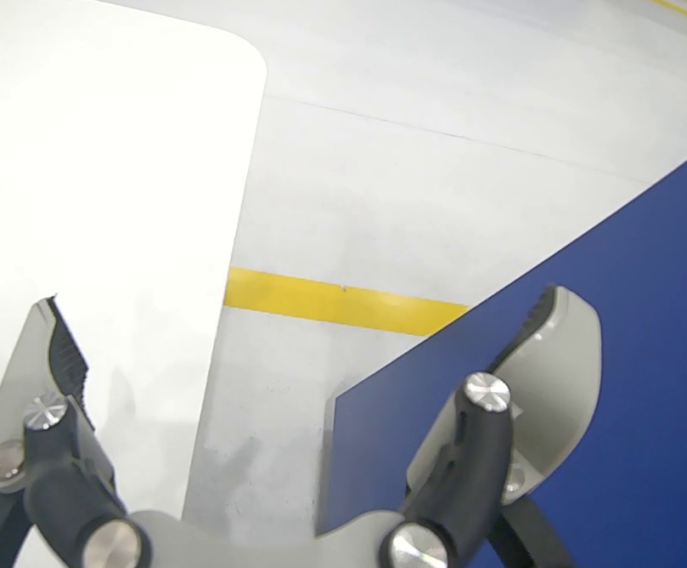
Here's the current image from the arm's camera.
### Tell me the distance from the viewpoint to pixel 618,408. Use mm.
229

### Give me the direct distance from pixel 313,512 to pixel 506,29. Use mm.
2053

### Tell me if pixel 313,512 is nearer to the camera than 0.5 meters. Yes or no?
No

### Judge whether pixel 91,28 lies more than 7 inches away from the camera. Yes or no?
Yes

